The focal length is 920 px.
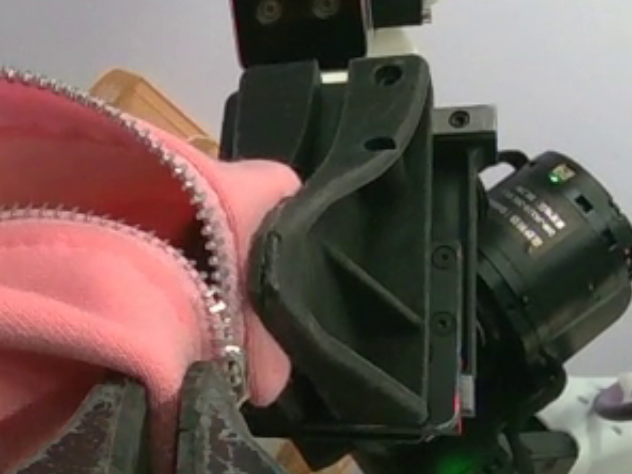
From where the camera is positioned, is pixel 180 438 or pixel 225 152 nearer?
pixel 180 438

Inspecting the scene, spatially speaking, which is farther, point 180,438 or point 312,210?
point 312,210

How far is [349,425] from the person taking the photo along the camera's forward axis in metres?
0.213

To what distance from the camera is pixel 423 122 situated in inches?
9.82

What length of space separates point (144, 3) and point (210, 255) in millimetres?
637

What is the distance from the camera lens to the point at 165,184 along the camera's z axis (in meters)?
0.166

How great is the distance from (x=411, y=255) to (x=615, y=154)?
0.575 metres

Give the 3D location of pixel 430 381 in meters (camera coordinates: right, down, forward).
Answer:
(0.026, 0.034, 0.224)

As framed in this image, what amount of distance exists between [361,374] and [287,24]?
0.136 metres

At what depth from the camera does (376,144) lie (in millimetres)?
230

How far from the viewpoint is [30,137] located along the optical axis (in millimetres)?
171

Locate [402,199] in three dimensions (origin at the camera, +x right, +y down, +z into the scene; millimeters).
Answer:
(21, -9, 239)

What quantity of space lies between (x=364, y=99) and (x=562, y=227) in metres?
0.104

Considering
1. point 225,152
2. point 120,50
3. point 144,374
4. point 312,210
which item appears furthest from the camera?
point 120,50

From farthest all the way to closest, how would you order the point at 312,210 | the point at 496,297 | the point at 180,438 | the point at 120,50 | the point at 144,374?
the point at 120,50 > the point at 496,297 > the point at 312,210 > the point at 144,374 > the point at 180,438

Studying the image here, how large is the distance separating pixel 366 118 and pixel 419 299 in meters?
0.048

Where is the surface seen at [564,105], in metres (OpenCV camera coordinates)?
(0.194, -0.104, 0.761)

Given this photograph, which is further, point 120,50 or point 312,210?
point 120,50

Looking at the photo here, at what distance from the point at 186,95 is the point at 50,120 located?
597 millimetres

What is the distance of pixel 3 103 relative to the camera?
168mm

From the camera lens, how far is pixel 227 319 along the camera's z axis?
154mm

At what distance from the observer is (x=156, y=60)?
754 millimetres

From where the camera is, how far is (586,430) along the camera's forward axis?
0.397m
